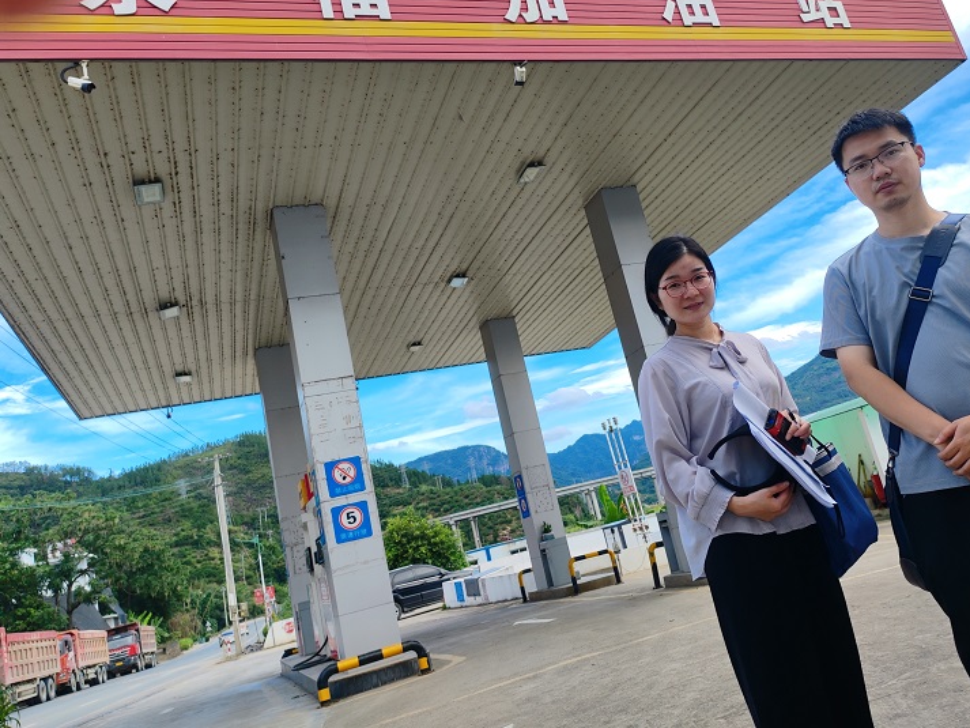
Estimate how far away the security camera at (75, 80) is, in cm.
732.8
